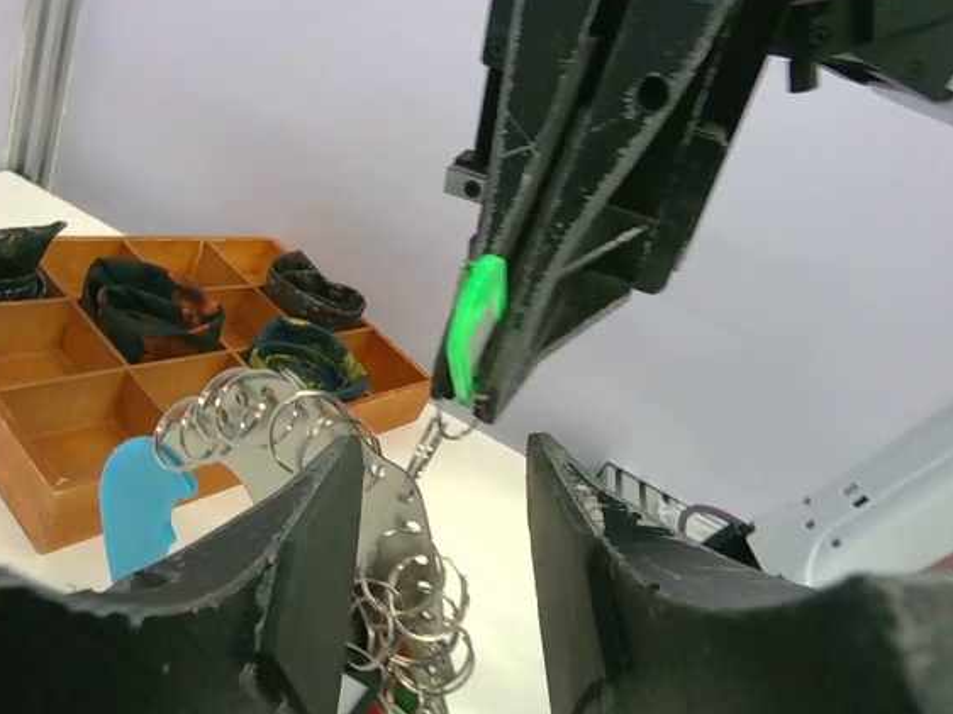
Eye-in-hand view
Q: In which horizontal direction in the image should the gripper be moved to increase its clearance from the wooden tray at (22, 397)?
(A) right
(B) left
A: (A) right
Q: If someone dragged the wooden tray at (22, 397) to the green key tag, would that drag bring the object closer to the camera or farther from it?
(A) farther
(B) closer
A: (B) closer
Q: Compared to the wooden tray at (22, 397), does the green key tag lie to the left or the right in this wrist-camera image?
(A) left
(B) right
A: (B) right
